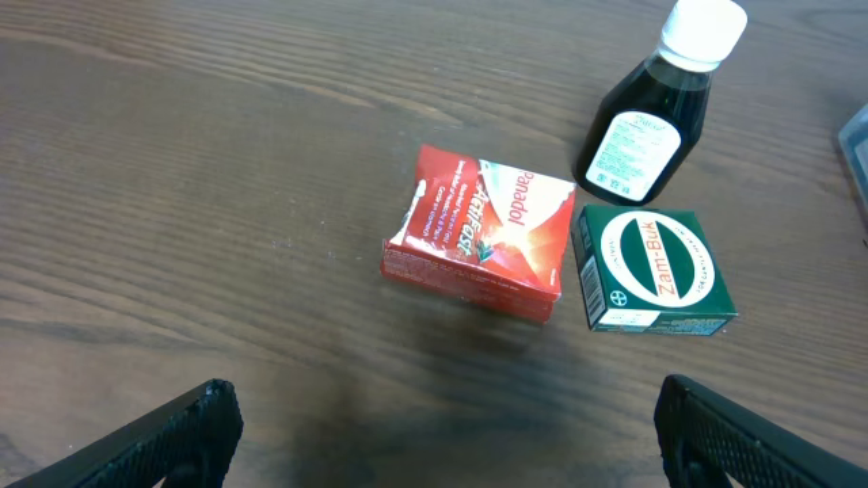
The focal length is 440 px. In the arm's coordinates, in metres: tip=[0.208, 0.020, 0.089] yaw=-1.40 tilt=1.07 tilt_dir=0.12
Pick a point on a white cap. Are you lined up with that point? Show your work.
White cap: at (707, 22)
Spot straight below the gripper: (411, 472)
Error right in the picture ≈ 0.114 m
Error up in the picture ≈ 0.158 m
Picture right, in the arm's axes = (cos(yaw), sin(yaw)) = (cos(-1.40), sin(-1.40)) = (0.170, -0.985)
Picture up, in the arm's axes = (-sin(yaw), cos(yaw)) = (0.985, 0.170)
Move = error right × picture right + error up × picture up = 0.114 × (0.170, -0.985) + 0.158 × (0.985, 0.170) = (0.175, -0.085) m
Goal = tip + move = (0.208, 0.020) + (0.175, -0.085) = (0.383, -0.065) m
Distance to move = √(0.175² + (-0.085)²) = 0.195 m
Lined up (within 0.02 m)? 0.195 ≥ 0.02, so no
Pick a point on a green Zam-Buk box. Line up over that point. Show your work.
Green Zam-Buk box: at (655, 292)
Spot straight below the gripper: (411, 472)
Error right in the picture ≈ 0.111 m
Error up in the picture ≈ 0.074 m
Picture right, in the arm's axes = (cos(yaw), sin(yaw)) = (cos(-1.40), sin(-1.40)) = (0.170, -0.985)
Picture up, in the arm's axes = (-sin(yaw), cos(yaw)) = (0.985, 0.170)
Move = error right × picture right + error up × picture up = 0.111 × (0.170, -0.985) + 0.074 × (0.985, 0.170) = (0.092, -0.097) m
Goal = tip + move = (0.208, 0.020) + (0.092, -0.097) = (0.300, -0.077) m
Distance to move = √(0.092² + (-0.097)²) = 0.134 m
Lined up before moving (within 0.02 m)? 0.134 ≥ 0.02, so no
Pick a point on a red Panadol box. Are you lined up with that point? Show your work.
Red Panadol box: at (478, 244)
Spot straight below the gripper: (411, 472)
Error right in the picture ≈ 0.026 m
Error up in the picture ≈ 0.092 m
Picture right, in the arm's axes = (cos(yaw), sin(yaw)) = (cos(-1.40), sin(-1.40)) = (0.170, -0.985)
Picture up, in the arm's axes = (-sin(yaw), cos(yaw)) = (0.985, 0.170)
Move = error right × picture right + error up × picture up = 0.026 × (0.170, -0.985) + 0.092 × (0.985, 0.170) = (0.095, -0.010) m
Goal = tip + move = (0.208, 0.020) + (0.095, -0.010) = (0.303, 0.010) m
Distance to move = √(0.095² + (-0.010)²) = 0.096 m
Lined up (within 0.02 m)? 0.096 ≥ 0.02, so no
